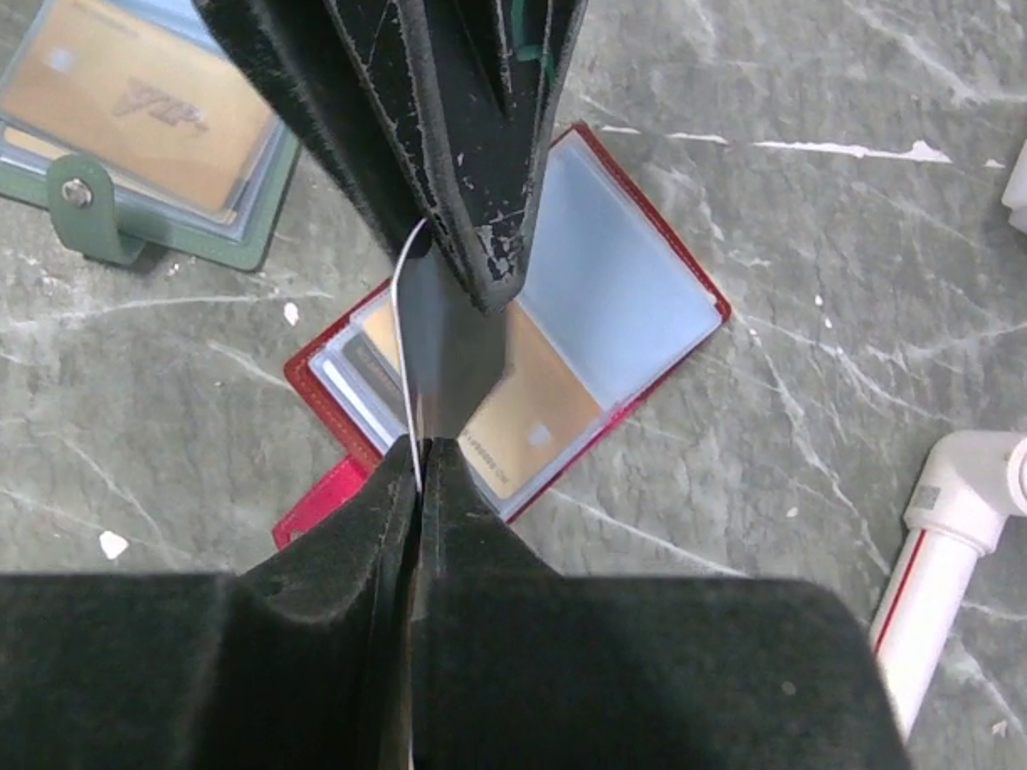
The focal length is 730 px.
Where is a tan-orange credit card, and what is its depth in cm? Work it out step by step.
Location: (116, 88)
Endpoints: (28, 45), (254, 156)
Size in pixels = √((254 - 28)² + (156 - 45)²) = 252 px
Actual size ≈ 8.9 cm
Distance from the camera = focal length · actual size / size in pixels = 730 · 8.9 / 252 = 25.8 cm
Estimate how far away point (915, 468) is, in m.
0.324
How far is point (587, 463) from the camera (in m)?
0.298
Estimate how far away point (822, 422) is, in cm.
31.7
